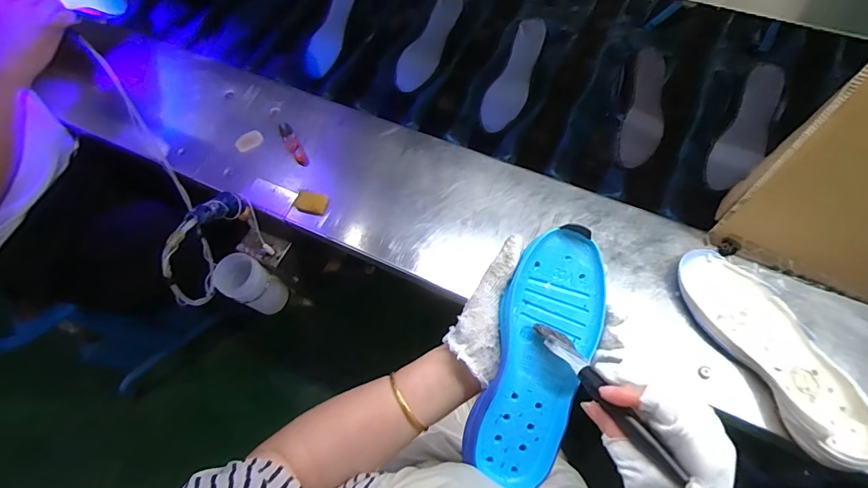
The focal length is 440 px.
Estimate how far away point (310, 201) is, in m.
0.709
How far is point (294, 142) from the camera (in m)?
0.768
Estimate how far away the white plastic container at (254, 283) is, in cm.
78.8
